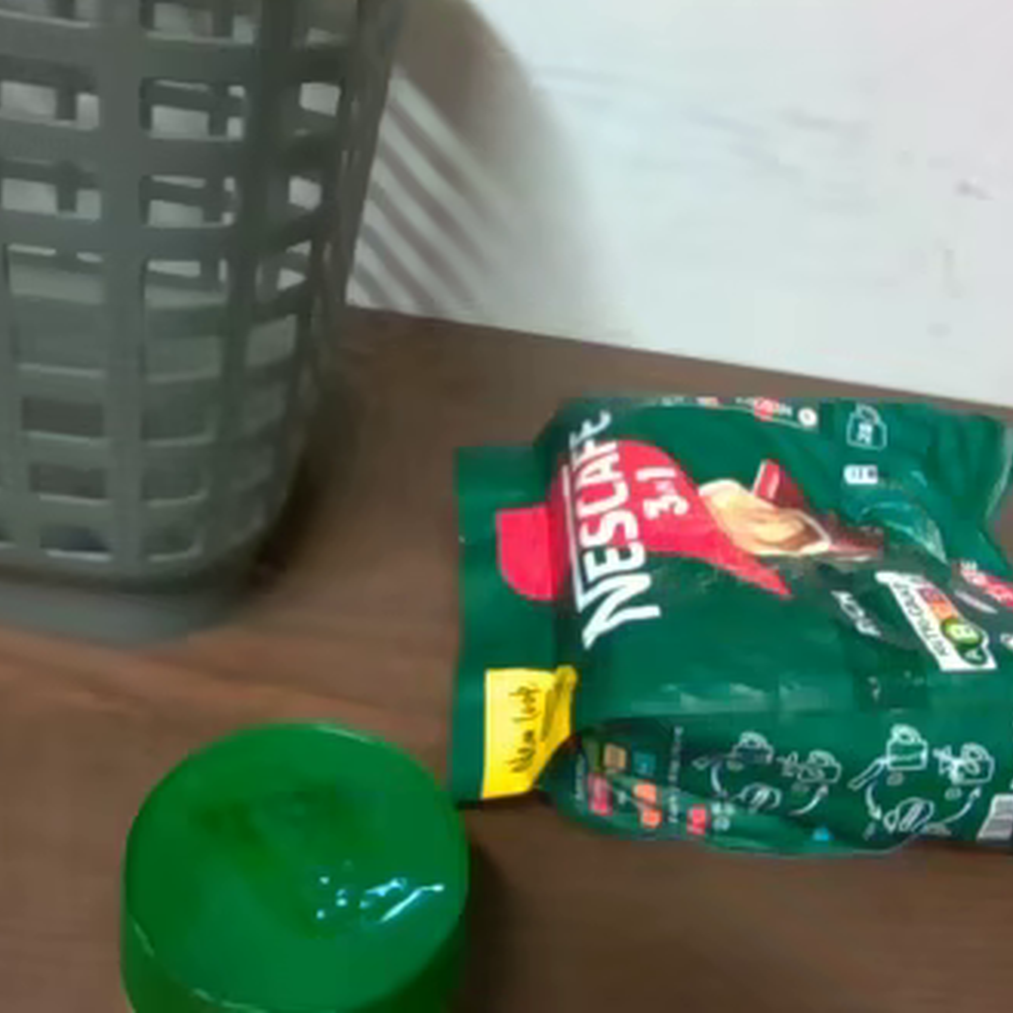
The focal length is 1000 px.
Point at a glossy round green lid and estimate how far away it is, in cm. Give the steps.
Position in the image: (294, 888)
Opposite edges: (127, 868), (466, 868)
Apparent span = 466 − 127 = 339 px
Real span ≈ 6.3 cm
Depth = focal length × real span / apparent span = 1000 × 6.3 / 339 = 18.6 cm
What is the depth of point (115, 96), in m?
0.226
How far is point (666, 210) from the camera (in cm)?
58.9
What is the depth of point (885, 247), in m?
0.595
